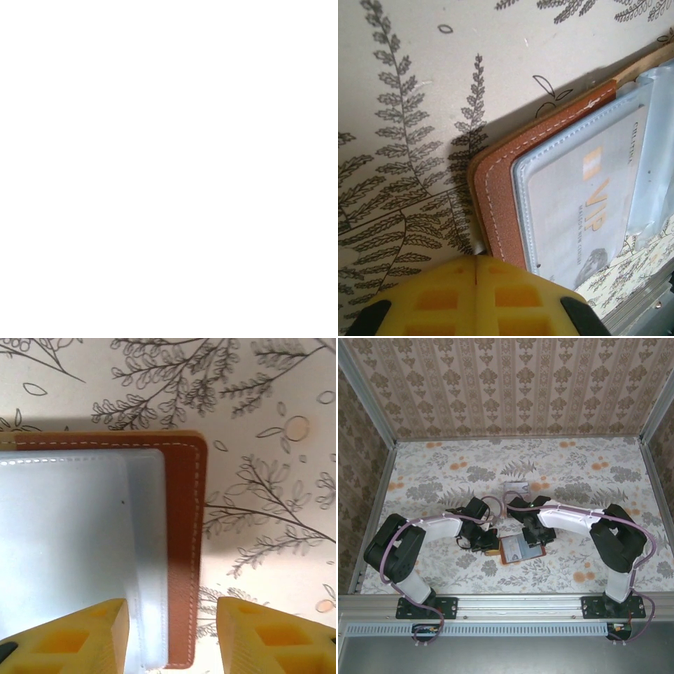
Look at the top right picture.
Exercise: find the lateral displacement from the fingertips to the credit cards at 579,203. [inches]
Taken left-right from the claw, the credit cards at 579,203 is located 1.5 inches to the right.

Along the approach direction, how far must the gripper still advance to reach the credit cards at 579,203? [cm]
The remaining forward travel before the fingers are even with the credit cards at 579,203 is 1.3 centimetres.

